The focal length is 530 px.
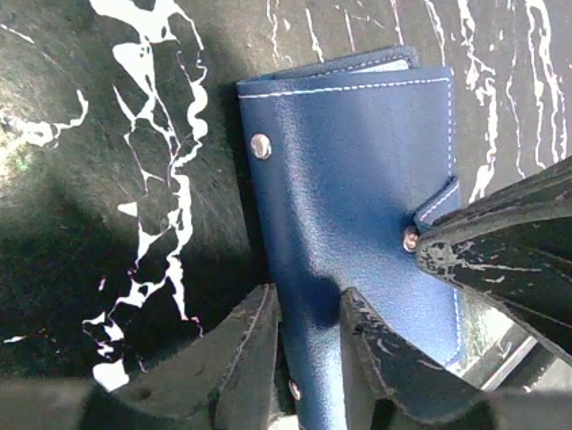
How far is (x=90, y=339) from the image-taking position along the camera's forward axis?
0.123 m

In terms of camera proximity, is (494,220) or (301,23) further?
(301,23)

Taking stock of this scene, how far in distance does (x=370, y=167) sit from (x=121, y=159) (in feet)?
0.215

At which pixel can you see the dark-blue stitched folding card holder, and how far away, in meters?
[351,172], 0.143 meters

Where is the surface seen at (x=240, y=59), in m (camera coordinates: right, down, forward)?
(-0.012, -0.040, 0.139)

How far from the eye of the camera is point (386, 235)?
156 millimetres

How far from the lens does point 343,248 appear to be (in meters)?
0.146

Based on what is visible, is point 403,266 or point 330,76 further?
point 403,266

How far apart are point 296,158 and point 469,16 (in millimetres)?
111

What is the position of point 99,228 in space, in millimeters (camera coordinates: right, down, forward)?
(-42, 3, 122)

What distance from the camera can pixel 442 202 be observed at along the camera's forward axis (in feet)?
0.550

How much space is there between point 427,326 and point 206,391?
0.115 meters

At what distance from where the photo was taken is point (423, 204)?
16.4cm

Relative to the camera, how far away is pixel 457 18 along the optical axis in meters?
0.193

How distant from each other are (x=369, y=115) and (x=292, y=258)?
0.143 feet

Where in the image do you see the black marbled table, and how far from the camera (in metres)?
(12, 105), 0.108 metres

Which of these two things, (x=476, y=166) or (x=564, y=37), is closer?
(x=476, y=166)

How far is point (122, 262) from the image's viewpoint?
12.6 cm

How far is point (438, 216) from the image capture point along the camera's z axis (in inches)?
6.63
